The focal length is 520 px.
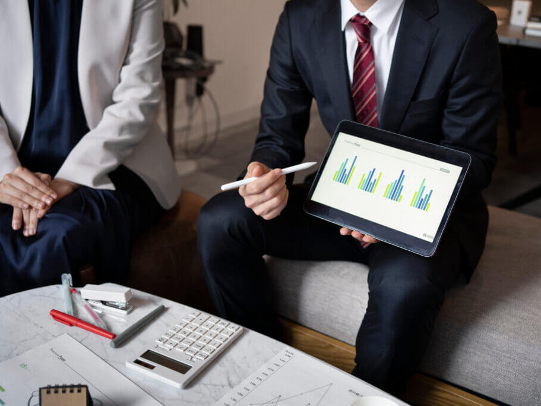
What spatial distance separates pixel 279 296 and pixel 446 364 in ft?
1.40

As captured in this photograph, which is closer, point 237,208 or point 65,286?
point 65,286

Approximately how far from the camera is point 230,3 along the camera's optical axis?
3.39 metres

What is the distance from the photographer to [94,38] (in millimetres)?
1404

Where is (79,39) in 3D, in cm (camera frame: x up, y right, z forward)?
(43, -50, 140)

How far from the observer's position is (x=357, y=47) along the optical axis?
1.23 m

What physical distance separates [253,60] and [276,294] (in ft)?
9.00

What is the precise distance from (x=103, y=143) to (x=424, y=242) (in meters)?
0.87

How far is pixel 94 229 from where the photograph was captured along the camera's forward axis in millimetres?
1319

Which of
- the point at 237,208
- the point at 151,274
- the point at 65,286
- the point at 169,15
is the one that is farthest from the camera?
the point at 169,15

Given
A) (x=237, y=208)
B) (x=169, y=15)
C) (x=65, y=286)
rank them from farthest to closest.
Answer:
(x=169, y=15)
(x=237, y=208)
(x=65, y=286)

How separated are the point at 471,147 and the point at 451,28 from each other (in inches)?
10.3

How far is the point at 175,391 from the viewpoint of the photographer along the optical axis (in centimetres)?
80

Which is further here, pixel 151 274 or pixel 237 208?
pixel 151 274

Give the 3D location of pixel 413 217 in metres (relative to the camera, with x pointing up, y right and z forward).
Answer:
(-0.03, 0.29, 1.04)

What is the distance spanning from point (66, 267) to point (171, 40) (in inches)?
62.5

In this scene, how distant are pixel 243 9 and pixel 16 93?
7.84 ft

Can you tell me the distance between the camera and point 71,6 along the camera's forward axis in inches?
54.8

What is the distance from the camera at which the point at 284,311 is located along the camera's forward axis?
134 cm

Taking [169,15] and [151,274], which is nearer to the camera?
[151,274]

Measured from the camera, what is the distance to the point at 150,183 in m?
1.52

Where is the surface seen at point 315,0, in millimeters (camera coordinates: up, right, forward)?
(495, 110, 1278)

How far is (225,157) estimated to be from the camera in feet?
10.1
